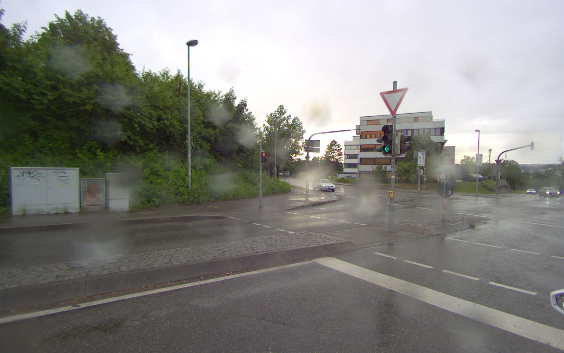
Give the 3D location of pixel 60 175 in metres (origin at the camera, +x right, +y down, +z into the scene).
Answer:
(-7.87, -0.11, 10.19)

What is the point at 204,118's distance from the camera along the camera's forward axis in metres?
21.1

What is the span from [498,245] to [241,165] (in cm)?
2491

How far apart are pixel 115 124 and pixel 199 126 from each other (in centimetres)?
735

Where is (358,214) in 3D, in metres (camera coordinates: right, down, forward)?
(3.25, 1.49, 12.72)

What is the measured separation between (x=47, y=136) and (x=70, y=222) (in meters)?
6.89

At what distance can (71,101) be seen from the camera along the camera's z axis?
12.9 m

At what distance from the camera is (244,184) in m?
20.6

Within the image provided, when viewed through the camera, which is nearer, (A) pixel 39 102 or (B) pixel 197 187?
(A) pixel 39 102

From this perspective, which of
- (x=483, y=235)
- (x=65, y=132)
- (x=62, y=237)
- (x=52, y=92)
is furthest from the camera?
(x=65, y=132)

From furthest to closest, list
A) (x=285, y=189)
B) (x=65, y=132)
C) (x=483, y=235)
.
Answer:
(x=285, y=189), (x=65, y=132), (x=483, y=235)

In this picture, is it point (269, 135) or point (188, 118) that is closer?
point (188, 118)

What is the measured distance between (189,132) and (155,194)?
21.3 feet

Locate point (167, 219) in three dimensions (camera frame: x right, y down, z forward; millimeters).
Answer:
(-3961, 1353, 9861)

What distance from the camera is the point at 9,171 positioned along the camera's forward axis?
31.1 feet

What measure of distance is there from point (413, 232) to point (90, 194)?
11142 millimetres

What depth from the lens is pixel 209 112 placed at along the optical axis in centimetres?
2207

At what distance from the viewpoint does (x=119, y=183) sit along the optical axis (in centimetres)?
1142

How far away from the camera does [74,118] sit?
42.3 ft

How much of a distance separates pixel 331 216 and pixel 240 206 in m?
4.72

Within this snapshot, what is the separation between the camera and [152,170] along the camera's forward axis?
49.8ft

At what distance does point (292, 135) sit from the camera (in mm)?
49850
